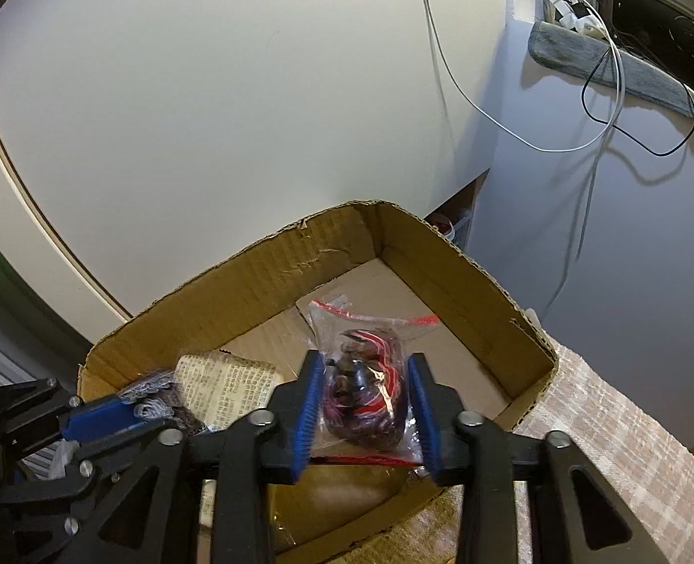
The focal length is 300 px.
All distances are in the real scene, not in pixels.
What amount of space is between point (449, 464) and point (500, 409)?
123 millimetres

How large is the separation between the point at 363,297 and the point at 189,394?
0.139 metres

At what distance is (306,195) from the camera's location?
0.937 ft

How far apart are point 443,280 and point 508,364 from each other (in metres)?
0.066

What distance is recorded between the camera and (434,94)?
1.026ft

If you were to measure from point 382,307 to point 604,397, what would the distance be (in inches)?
7.16

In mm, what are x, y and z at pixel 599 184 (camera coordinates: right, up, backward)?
(426, 168, -360)

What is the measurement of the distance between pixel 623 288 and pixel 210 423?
0.670 m

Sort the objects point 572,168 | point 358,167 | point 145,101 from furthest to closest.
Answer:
point 572,168 > point 358,167 > point 145,101

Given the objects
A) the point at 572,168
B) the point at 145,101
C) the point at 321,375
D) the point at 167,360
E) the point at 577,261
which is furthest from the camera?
the point at 577,261

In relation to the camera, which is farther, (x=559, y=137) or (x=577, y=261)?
(x=577, y=261)

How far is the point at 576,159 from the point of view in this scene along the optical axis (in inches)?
14.79

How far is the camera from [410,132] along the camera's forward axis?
0.329 metres

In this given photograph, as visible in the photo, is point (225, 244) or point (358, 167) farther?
point (358, 167)

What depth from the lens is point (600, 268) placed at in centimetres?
43.7

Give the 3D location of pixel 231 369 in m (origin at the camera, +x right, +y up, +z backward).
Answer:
(-0.068, -0.051, -0.163)

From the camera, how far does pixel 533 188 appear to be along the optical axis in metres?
0.484

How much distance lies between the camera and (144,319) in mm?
170

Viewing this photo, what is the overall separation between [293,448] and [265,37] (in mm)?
244

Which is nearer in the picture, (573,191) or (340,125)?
(340,125)

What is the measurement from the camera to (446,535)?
0.118 meters

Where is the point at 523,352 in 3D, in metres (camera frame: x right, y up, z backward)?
(0.090, -0.036, -0.133)

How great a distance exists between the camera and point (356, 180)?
0.319 m
